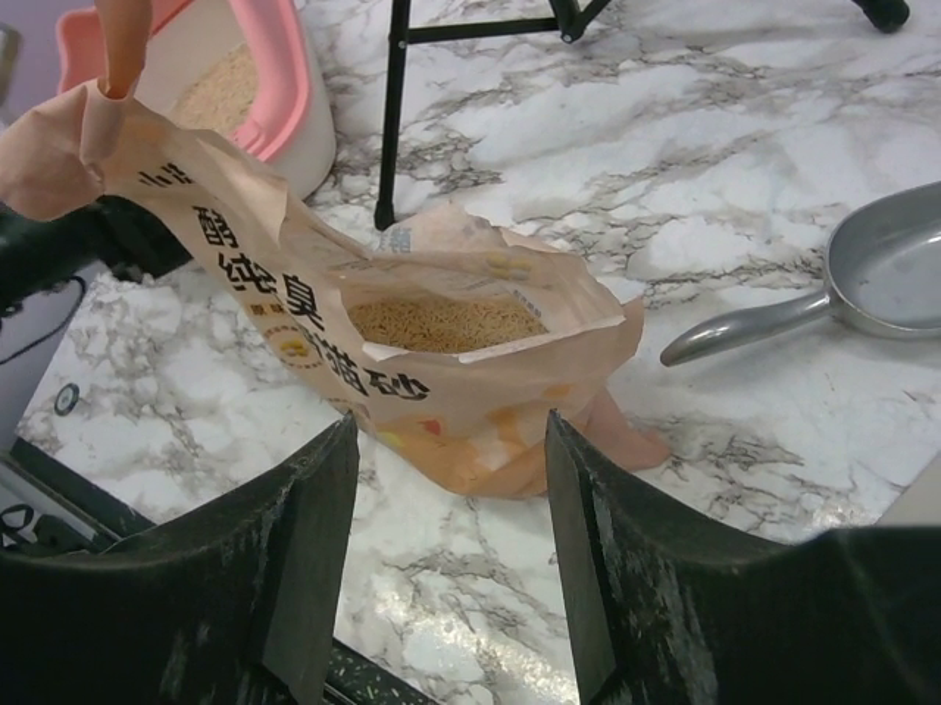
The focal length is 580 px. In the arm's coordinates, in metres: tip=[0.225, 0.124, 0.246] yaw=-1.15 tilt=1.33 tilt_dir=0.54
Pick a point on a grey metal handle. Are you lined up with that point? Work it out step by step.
Grey metal handle: pixel (727, 331)
Spot straight below the gripper: (638, 535)
Gap right in the image: about 0.071 m
Gap up in the image: about 0.097 m
Image right, in the arm's axes = (cos(yaw), sin(yaw)) = (cos(-1.15), sin(-1.15)) = (0.408, -0.913)
Image up, in the arm's axes = (-sin(yaw), cos(yaw)) = (0.913, 0.408)
Move = gap right * image right + gap up * image up = 0.071 * (0.408, -0.913) + 0.097 * (0.913, 0.408) = (0.118, -0.025) m
Target = tip + move = (0.225, 0.124) + (0.118, -0.025) = (0.343, 0.099) m
Distance to move = sqrt(0.118^2 + (-0.025)^2) = 0.121 m
Lined up (within 0.02 m)? 0.121 >= 0.02, so no
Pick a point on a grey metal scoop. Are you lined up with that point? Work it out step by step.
Grey metal scoop: pixel (879, 290)
Spot straight below the gripper: (638, 535)
Gap right in the image: about 0.155 m
Gap up in the image: about 0.124 m
Image right, in the arm's axes = (cos(yaw), sin(yaw)) = (cos(-1.15), sin(-1.15)) = (0.408, -0.913)
Image up, in the arm's axes = (-sin(yaw), cos(yaw)) = (0.913, 0.408)
Move = gap right * image right + gap up * image up = 0.155 * (0.408, -0.913) + 0.124 * (0.913, 0.408) = (0.176, -0.091) m
Target = tip + move = (0.225, 0.124) + (0.176, -0.091) = (0.401, 0.033) m
Distance to move = sqrt(0.176^2 + (-0.091)^2) = 0.198 m
Lined up (within 0.02 m)? 0.198 >= 0.02, so no
